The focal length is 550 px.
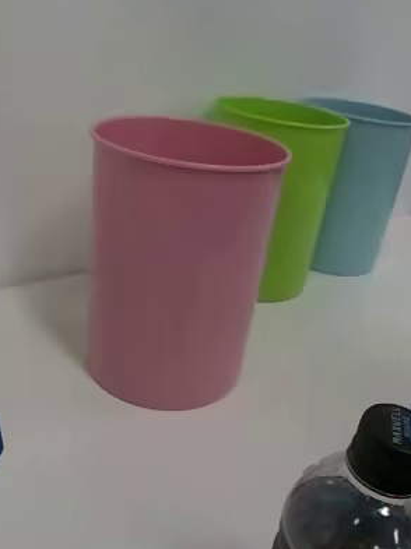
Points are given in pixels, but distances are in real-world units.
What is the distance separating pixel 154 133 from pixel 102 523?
1.095 ft

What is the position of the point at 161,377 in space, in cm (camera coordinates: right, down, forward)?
(-3.7, 8.8, 47.0)

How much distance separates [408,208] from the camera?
1067 mm

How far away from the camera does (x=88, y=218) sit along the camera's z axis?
665 mm

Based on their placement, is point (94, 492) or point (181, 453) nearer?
point (94, 492)

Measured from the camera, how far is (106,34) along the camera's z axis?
0.58 metres

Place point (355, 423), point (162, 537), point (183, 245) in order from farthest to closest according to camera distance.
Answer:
1. point (355, 423)
2. point (183, 245)
3. point (162, 537)

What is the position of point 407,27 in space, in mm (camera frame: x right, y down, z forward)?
(314, -385, 839)

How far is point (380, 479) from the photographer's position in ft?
0.70

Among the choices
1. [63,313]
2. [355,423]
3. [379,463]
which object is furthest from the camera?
[63,313]

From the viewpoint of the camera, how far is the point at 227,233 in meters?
0.42

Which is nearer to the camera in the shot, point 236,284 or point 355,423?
point 236,284

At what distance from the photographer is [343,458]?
0.789ft

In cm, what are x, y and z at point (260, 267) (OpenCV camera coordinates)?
(4.7, -0.6, 47.1)

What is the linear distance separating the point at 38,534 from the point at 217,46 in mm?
552

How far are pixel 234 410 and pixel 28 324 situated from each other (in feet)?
0.77

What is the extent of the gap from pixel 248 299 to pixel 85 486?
19.7 centimetres

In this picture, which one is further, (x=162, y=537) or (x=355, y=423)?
(x=355, y=423)

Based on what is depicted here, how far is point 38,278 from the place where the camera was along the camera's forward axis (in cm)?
66.0

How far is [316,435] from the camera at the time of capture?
47.9 cm

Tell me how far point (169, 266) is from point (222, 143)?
0.16m

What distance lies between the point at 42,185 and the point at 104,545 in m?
0.39

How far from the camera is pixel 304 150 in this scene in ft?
1.97
